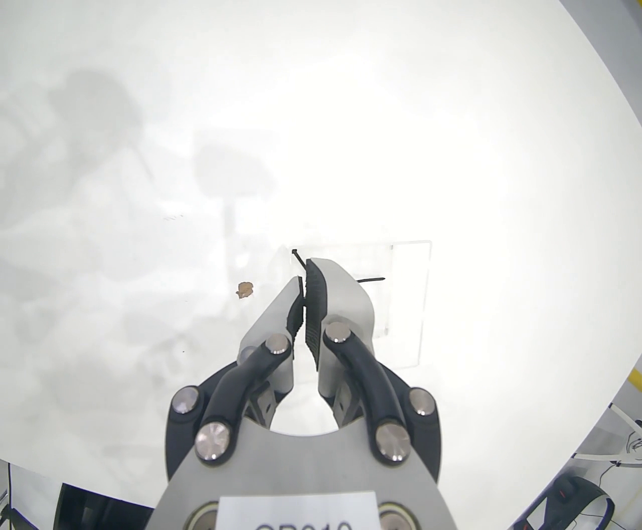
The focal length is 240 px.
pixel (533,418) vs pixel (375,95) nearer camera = pixel (375,95)
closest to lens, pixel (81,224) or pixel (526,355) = pixel (81,224)
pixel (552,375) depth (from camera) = 0.28 meters
